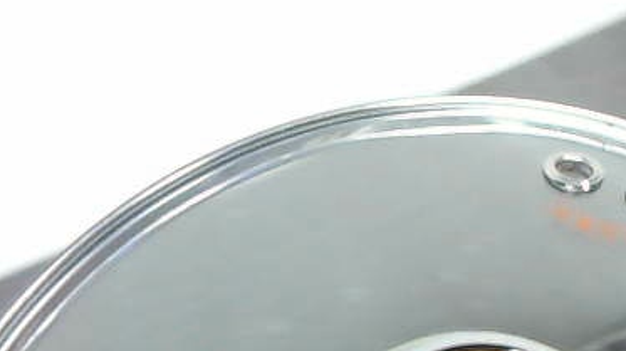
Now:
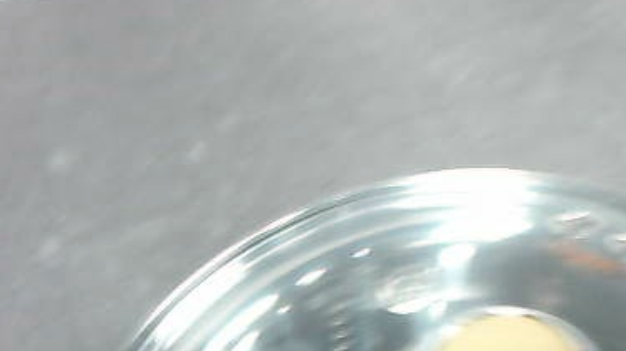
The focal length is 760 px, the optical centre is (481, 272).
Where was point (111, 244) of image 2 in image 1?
out of view
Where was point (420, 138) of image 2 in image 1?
out of view
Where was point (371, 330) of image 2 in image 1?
out of view
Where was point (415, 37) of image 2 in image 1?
hidden
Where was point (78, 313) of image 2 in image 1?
out of view
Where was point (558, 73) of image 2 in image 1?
out of view
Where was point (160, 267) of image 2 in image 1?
out of view
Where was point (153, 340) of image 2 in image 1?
out of view
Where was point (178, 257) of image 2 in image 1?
out of view
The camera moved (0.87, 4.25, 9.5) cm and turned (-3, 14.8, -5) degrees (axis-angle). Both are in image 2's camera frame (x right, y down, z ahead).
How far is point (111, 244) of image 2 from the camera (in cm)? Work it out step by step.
Same point in image 1: out of view, so can't triangulate
Estimated depth ≈ 44.2 cm
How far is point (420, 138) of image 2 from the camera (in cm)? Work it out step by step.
Same point in image 1: out of view, so can't triangulate
Estimated depth ≈ 50.5 cm
